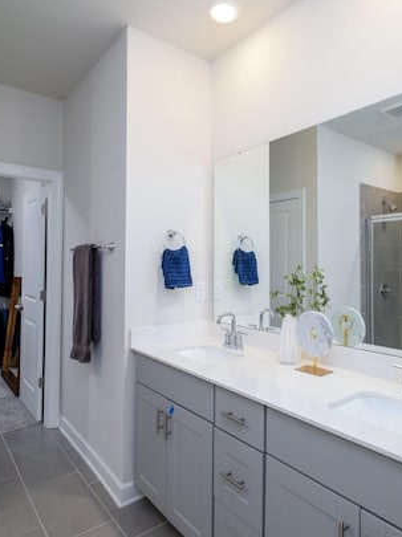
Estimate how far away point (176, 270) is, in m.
2.264
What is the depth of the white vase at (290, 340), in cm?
185.4
